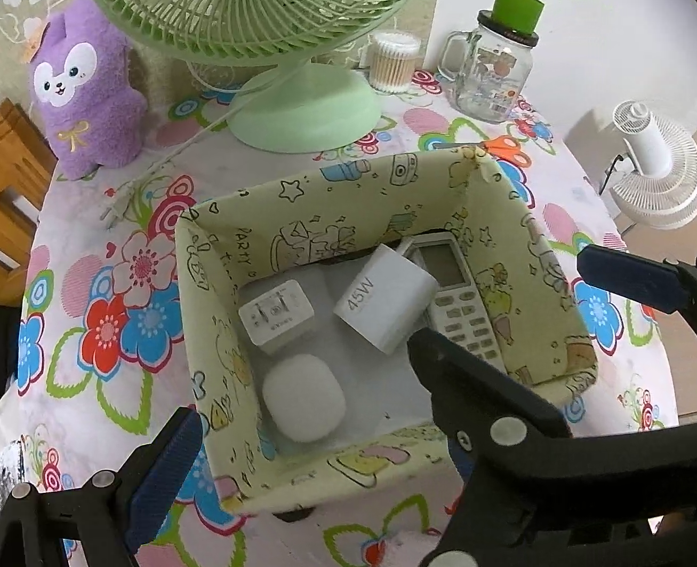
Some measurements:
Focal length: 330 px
> How far does the white plug adapter seen at [275, 317] lie from the point of view of this shot? [inches]
7.1
> delta depth the cotton-swab tub seen at [392, 63] vs the pale yellow fabric box seen at [234, 376]? [inches]
6.9
> Please identify which of the green desk fan seen at [304, 103] and the white rounded case seen at [304, 400] is nearest the camera.
white rounded case
> For this image, determine the depth of the white remote control seen at [458, 296]. [inches]
8.7
> Tell me the distance from the viewpoint to the point at [579, 384]. [inches]
5.0
> From the camera's point of view, which is nearer: the point at [191, 562] or the point at [525, 197]?
point at [191, 562]
> Give the depth of the point at [245, 521] relative to the camera. [inches]
6.7
